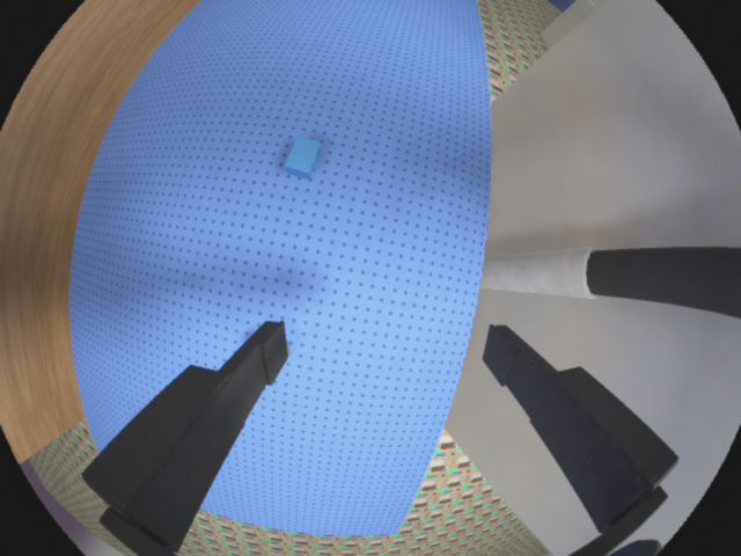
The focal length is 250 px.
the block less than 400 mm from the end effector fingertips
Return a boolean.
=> true
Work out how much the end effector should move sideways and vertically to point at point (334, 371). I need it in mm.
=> left 50, down 93
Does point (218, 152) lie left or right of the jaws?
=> left
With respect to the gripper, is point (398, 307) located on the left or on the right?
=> right
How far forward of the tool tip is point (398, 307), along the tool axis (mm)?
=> 135
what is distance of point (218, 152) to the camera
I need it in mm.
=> 224
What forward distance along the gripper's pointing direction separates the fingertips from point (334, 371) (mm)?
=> 108
